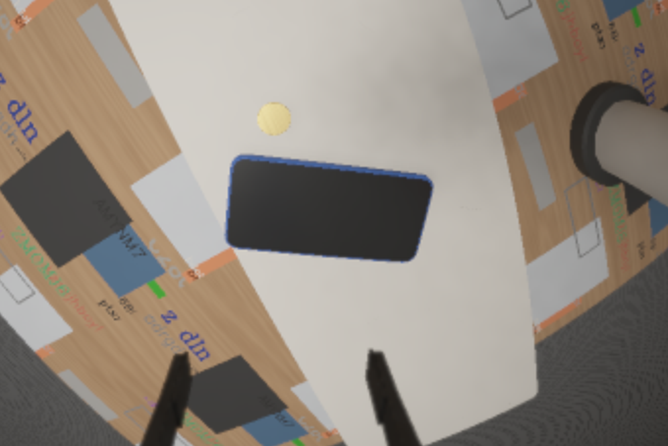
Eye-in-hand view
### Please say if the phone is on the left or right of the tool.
right

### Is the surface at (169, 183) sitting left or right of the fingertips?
left

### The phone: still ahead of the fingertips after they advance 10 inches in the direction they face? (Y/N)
N

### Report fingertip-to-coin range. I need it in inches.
about 8.4 inches

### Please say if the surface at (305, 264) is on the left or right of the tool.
right

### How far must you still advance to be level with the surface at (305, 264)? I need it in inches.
about 8.6 inches

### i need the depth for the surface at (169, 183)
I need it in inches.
about 12.5 inches

